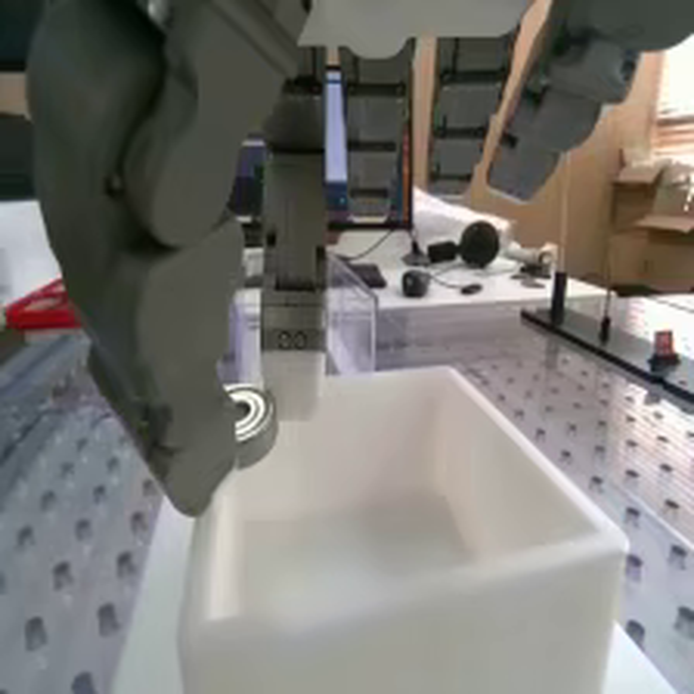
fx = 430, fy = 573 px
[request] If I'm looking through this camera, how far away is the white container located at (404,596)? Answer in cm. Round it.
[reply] 10 centimeters
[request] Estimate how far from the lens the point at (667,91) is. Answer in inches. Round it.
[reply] 121 inches
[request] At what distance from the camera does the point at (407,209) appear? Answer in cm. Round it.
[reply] 115 centimeters
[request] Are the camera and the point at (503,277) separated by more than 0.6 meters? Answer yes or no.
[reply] yes
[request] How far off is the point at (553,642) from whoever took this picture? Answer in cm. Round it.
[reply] 11 centimeters
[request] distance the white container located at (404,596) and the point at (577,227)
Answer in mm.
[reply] 3536 millimeters
